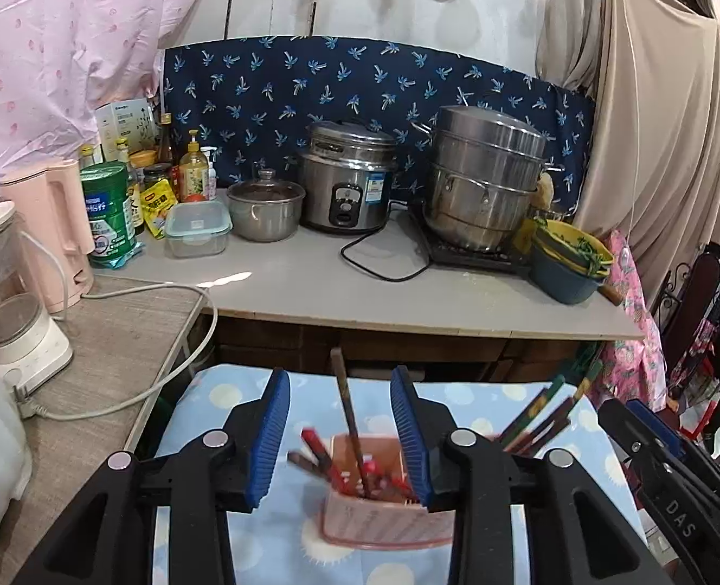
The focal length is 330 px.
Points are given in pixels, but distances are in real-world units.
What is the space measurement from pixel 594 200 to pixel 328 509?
46.86 inches

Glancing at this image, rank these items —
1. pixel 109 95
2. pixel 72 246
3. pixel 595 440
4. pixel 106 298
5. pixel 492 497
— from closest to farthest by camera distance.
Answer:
1. pixel 492 497
2. pixel 72 246
3. pixel 595 440
4. pixel 106 298
5. pixel 109 95

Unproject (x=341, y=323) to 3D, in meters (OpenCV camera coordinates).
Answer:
(-0.031, 0.052, 0.563)

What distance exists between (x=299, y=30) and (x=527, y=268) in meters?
1.000

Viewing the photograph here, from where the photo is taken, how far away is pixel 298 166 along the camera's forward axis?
788 mm

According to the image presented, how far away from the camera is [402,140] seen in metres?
0.960

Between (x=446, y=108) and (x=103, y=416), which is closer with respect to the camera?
(x=103, y=416)

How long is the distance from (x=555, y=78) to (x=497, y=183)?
2.291ft

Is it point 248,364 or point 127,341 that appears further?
point 248,364

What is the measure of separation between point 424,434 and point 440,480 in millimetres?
16

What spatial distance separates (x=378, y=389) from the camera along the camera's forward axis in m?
0.485

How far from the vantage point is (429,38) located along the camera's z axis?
0.856 metres

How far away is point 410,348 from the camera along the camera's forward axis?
0.756 meters

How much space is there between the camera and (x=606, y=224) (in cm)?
95.2

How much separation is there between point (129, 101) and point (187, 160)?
0.947 feet

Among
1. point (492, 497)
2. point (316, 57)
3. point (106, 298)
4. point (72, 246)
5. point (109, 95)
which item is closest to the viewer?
point (492, 497)

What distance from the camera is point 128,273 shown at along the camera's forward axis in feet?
1.859

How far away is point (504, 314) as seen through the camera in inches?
25.55

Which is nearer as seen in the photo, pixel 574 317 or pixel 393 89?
pixel 574 317

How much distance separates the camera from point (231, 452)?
0.071 meters

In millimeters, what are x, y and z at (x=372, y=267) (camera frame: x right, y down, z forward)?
(27, -55, 723)

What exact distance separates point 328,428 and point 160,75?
1112 millimetres

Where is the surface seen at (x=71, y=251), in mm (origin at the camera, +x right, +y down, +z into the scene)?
(-460, -65, 382)
